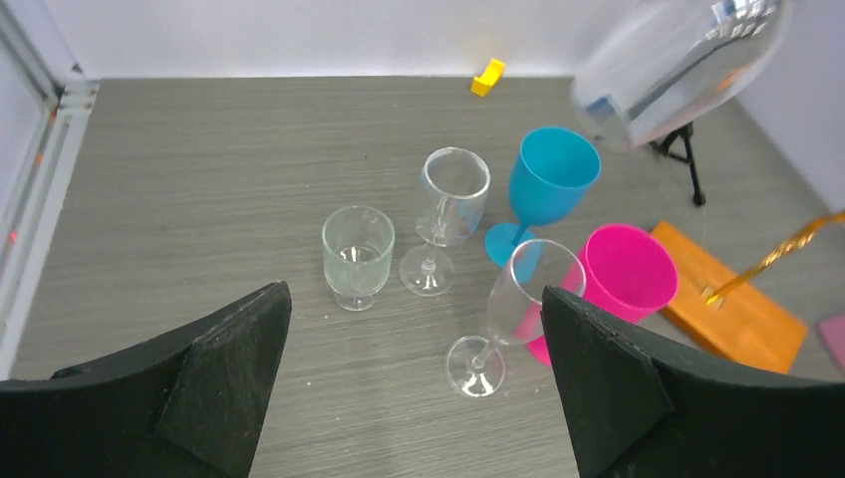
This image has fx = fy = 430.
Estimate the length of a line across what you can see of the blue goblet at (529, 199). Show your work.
True span ≈ 18.0 cm
Edges: (488, 254), (578, 134)
Apparent span = sqrt((578 - 488)^2 + (254 - 134)^2) = 150 px
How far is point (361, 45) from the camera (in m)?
0.68
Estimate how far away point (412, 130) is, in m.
0.65
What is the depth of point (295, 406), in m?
0.42
